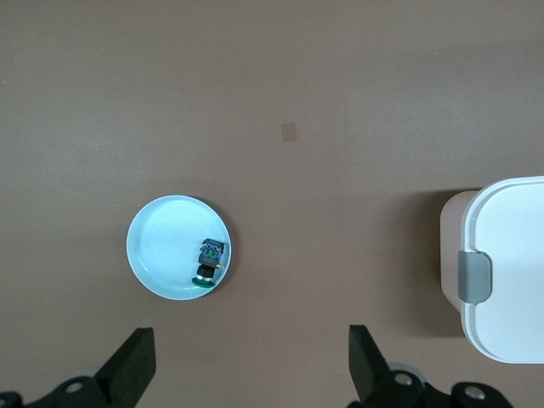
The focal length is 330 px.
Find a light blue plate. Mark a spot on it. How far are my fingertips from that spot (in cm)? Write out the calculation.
Where the fingertips would meet: pixel (254, 332), depth ≈ 16.4 cm
Light blue plate: pixel (168, 229), depth ≈ 58.0 cm
Forward = object depth − fingertip depth = 58.0 − 16.4 = 41.6 cm
Right of the fingertips ≈ -17.7 cm
Down from the fingertips ≈ -2.3 cm
Total distance = √(forward² + right² + down²) = √(41.6² + (-17.7)² + (-2.3)²) = 45.3 cm
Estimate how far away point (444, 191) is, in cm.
54.4
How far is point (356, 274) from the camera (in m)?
0.568
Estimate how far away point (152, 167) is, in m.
0.574
